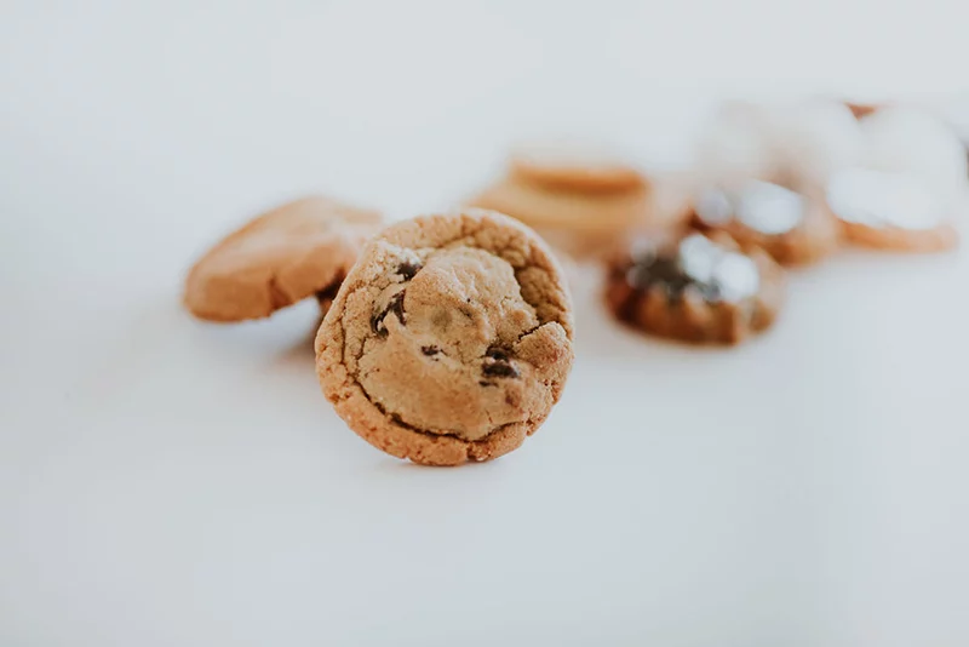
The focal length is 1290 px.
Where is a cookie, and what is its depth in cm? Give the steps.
Pixel: (447, 339)
Edges: (357, 431), (544, 242)
Size in the image = sqrt((544 - 357)^2 + (431 - 242)^2) = 266 px
True size: about 6.3 cm
Distance = focal length * true size / size in the image = 1290 * 6.3 / 266 = 30.6 cm
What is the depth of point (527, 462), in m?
0.327
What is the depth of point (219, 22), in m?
0.448
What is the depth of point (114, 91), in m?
0.423
